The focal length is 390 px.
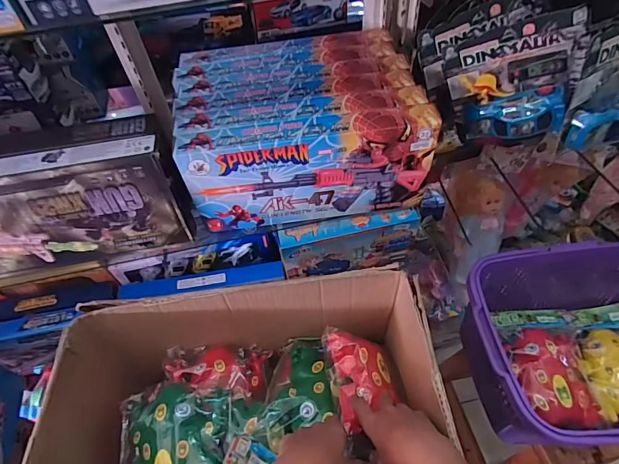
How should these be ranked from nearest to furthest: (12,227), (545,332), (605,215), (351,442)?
(351,442)
(12,227)
(545,332)
(605,215)

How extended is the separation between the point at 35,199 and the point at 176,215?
0.202m

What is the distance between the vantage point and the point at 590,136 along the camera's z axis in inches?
25.24

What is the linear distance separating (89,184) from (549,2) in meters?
0.891

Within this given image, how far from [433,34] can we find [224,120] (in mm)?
371

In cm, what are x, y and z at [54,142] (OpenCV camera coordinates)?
(-55.2, -19.3, 85.1)

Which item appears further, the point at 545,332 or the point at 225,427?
the point at 545,332

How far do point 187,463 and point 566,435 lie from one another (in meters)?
0.488

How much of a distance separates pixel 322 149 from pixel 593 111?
430mm

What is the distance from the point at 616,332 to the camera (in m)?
0.734

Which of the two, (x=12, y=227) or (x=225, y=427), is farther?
(x=12, y=227)

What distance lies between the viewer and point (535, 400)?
0.615m

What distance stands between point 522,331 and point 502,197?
44.0cm

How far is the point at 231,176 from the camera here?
2.087ft

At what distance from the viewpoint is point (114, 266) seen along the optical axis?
2.712 ft

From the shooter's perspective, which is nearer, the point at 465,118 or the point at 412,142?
the point at 412,142

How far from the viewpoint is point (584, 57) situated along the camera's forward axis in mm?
572

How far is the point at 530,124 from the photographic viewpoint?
64.4 cm

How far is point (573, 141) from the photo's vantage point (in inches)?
25.67

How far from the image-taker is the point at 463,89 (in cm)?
66.4

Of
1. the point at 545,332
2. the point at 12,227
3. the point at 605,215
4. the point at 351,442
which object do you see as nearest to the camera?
the point at 351,442

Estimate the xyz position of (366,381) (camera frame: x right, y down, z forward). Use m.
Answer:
(0.082, 0.216, 0.567)

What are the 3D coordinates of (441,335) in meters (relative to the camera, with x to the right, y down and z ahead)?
(0.483, 0.379, 1.442)
